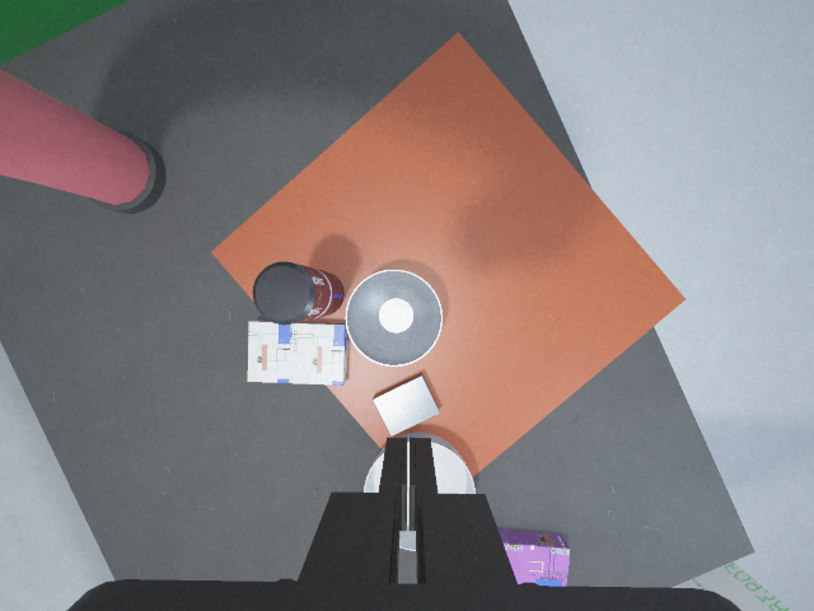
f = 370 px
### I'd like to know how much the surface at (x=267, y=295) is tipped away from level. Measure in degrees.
0

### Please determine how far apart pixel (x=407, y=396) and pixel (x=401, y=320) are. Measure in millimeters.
87

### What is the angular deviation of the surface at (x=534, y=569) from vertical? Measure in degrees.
90

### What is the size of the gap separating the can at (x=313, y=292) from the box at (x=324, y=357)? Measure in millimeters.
7

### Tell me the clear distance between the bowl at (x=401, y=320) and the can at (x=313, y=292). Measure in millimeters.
14

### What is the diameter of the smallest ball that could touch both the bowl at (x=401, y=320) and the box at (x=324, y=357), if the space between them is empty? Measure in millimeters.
13

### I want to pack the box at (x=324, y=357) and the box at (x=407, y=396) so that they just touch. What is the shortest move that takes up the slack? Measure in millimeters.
36

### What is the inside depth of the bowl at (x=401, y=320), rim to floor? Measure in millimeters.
48

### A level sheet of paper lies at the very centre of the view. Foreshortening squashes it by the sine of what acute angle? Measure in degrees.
88

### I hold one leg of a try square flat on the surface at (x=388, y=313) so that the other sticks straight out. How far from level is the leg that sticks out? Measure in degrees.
90

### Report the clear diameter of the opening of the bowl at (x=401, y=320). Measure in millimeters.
99

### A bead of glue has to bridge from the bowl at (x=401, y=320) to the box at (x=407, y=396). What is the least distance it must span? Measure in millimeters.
28

